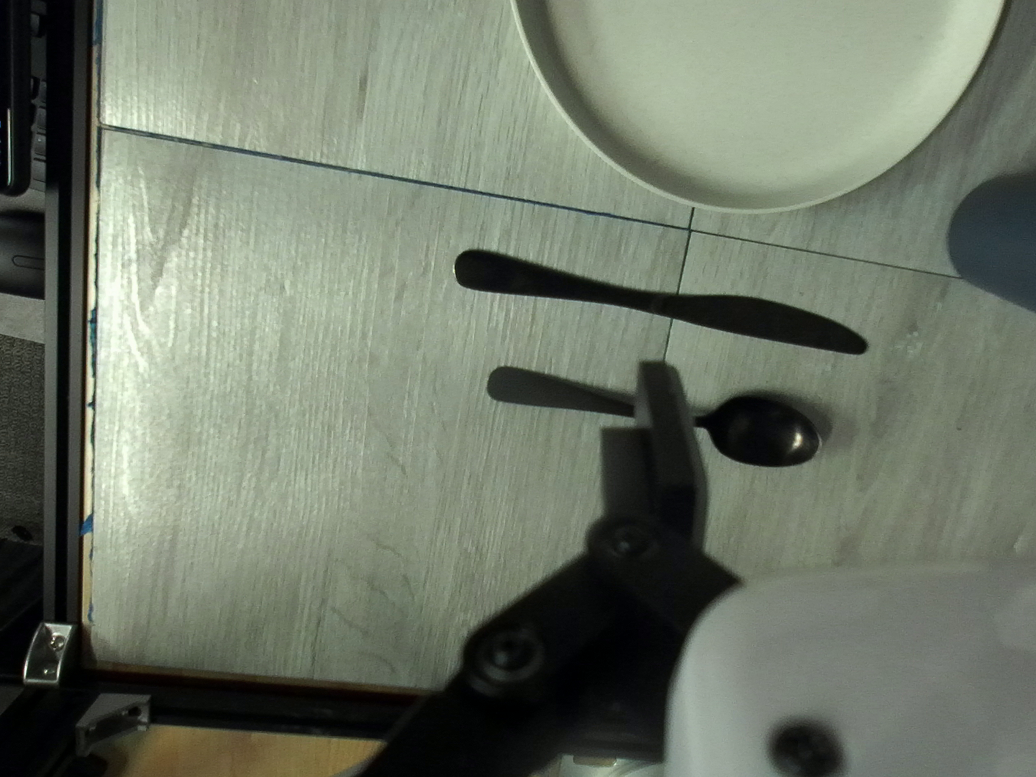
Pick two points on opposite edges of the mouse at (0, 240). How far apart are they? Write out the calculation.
Physical size ~ 8.4 cm
Edge pixels: (0, 212), (0, 291)
Apparent size = 291 - 212 = 79 px
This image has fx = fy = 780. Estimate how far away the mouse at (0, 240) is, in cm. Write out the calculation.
Depth = focal length * physical size / apparent size = 780 * 8.4 / 79 = 82.9 cm
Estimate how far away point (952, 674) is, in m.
0.072
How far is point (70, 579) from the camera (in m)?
0.443
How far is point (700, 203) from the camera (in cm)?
39.9
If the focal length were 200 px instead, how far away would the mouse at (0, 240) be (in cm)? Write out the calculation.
Depth = focal length * physical size / apparent size = 200 * 8.4 / 79 = 21.3 cm
